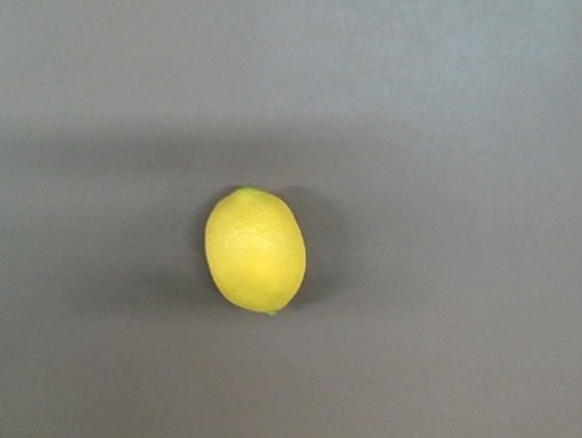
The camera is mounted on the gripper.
(1) What distance is the spot at column 336, row 287 from the camera at? Tell me briefly.
Solution: Looks like 0.435 m.
(2) Checking: how far is the spot at column 577, row 219 from the spot at column 475, row 216? Tell me briefly.
Solution: Roughly 0.071 m in a straight line.
(3) The spot at column 309, row 274 is how far from the camera? Tell me briefly.
Solution: 0.434 m.
(4) how about the spot at column 475, row 216, is it farther than 0.6 m from the camera
Solution: no
(5) Say the depth of the spot at column 158, row 34. Tell me briefly.
Solution: Somewhere near 0.405 m.
